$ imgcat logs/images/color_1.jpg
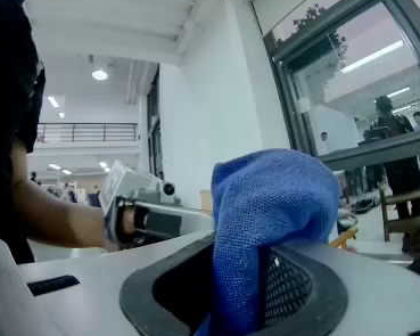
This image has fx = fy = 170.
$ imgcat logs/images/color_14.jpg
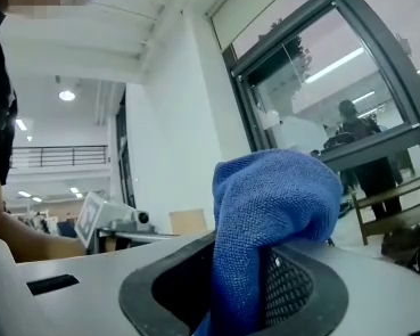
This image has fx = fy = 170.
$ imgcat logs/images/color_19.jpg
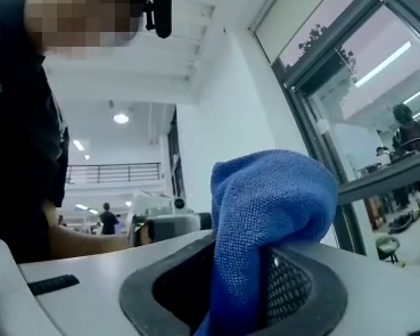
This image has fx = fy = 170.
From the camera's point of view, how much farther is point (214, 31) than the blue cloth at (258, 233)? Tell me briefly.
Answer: About 133.8 centimetres.
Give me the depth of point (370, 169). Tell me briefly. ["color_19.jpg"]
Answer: Maybe 64.6 centimetres.
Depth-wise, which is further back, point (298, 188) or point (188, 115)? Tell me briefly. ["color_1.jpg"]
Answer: The farther one is point (188, 115).
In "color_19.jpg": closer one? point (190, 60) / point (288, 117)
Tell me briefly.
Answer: Point (288, 117) is nearer.
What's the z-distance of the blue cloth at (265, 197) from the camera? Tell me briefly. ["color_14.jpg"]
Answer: Looks like 8.1 centimetres.
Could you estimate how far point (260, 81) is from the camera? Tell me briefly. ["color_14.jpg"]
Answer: It's roughly 102.7 centimetres from the lens.
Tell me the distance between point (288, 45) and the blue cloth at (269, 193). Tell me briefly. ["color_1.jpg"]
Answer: Approximately 127.2 centimetres.
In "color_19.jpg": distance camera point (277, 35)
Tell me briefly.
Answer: Looks like 100.9 centimetres.
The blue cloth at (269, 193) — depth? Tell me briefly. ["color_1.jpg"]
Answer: Somewhere near 8.2 centimetres.
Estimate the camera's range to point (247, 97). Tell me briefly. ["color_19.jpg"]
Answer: 108.5 centimetres from the camera.
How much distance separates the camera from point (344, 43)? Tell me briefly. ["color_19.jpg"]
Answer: It's 62.8 centimetres away.
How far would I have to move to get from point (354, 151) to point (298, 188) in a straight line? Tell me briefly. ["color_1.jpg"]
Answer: Looks like 92.5 centimetres.
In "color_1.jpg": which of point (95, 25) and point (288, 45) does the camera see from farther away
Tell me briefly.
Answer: That's point (95, 25).
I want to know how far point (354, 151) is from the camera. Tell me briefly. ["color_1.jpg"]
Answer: Depth: 69.4 centimetres.
